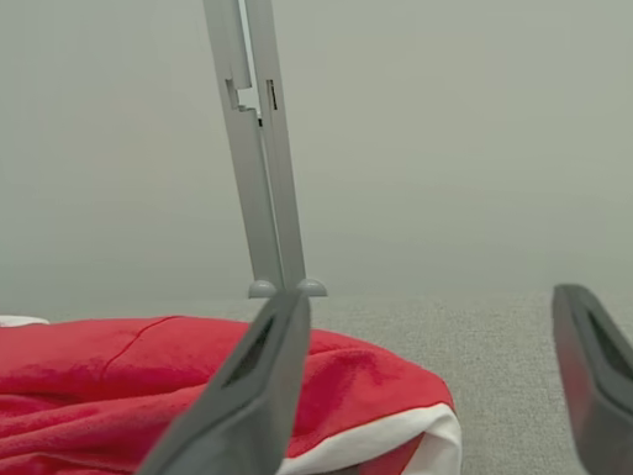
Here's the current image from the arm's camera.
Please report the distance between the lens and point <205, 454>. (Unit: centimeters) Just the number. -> 7.8
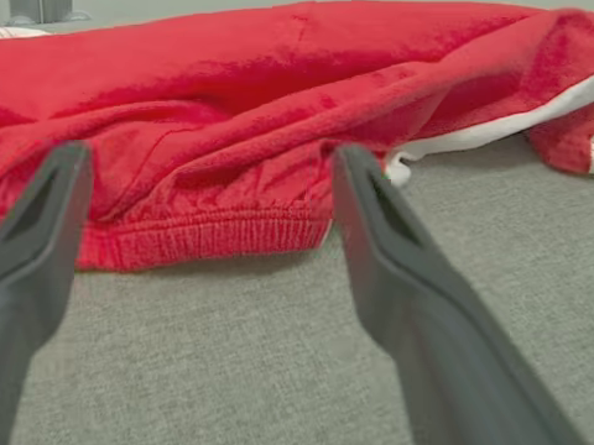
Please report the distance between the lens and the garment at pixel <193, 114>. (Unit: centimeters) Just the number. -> 25.2
